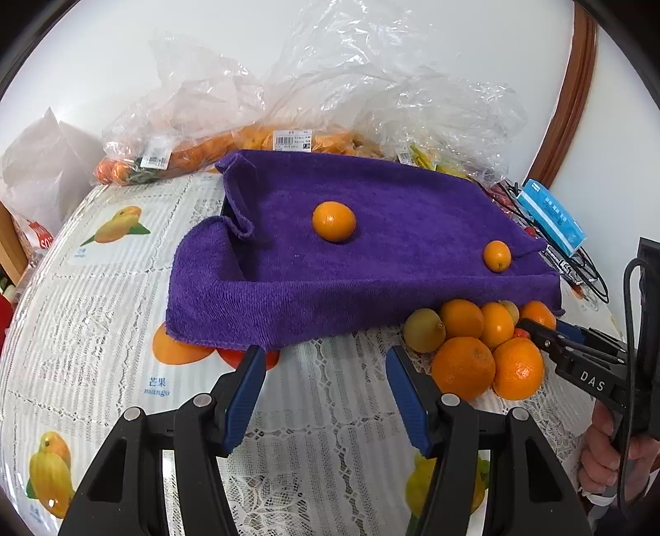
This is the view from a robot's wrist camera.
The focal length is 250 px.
**Not the pixel distance, the real one: how far is pixel (220, 93) from the purple towel at (371, 248), in cm?**
22.0 centimetres

**If I'm looking through this camera, how far away is pixel (201, 285), in cm?**
12.0 centimetres

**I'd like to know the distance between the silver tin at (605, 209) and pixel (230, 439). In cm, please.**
no silver tin visible

**What's the camera depth reading for pixel (515, 253), in cm?**
23.7 centimetres

